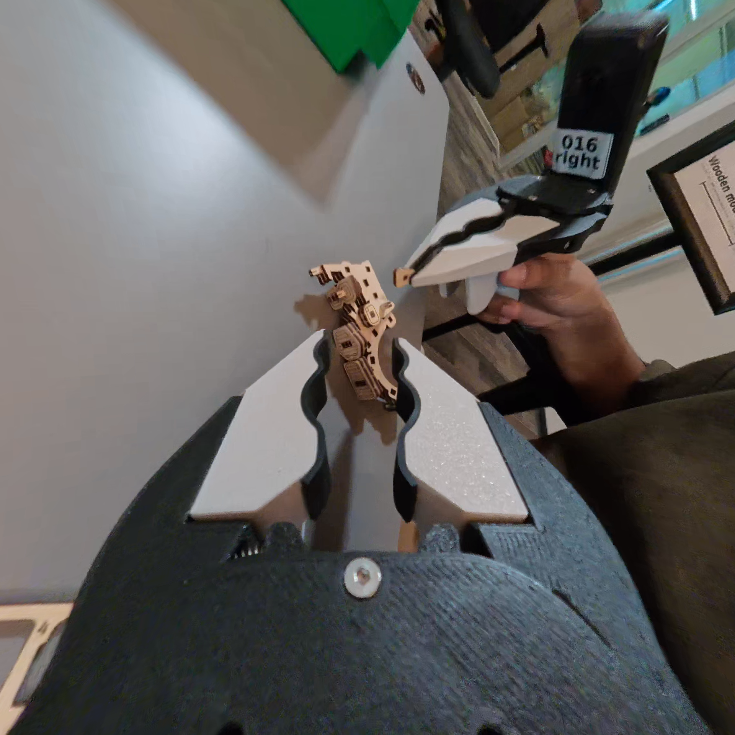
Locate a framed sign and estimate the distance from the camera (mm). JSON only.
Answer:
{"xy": [700, 222], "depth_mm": 457}

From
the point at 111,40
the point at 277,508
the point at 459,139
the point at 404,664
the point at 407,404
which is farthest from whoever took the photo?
the point at 459,139

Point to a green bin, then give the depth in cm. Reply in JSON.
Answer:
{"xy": [358, 36], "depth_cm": 21.5}

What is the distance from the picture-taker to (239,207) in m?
0.149

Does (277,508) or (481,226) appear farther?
(481,226)

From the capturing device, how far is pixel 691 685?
0.519 ft

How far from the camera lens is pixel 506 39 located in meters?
1.768

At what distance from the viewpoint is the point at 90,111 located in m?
0.114

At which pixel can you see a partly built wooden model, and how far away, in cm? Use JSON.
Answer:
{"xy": [358, 318], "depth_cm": 16.5}

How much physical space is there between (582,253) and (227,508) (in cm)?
322.0

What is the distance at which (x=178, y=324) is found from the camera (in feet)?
0.386

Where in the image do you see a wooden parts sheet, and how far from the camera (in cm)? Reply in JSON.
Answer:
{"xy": [23, 652], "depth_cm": 7.4}

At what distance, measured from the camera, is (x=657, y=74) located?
9.484 ft

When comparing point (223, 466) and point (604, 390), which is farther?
point (604, 390)

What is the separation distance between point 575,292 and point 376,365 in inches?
7.67

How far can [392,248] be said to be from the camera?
233 mm

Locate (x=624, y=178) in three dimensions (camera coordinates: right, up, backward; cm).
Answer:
(188.5, 138.1, -225.8)

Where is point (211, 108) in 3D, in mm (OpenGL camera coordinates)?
(-77, 127, -151)

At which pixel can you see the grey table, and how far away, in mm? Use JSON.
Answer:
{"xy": [139, 238], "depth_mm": 116}

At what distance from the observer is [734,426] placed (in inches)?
8.98

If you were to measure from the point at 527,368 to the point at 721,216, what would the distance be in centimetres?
214.9

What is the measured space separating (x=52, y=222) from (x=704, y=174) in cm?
72.0
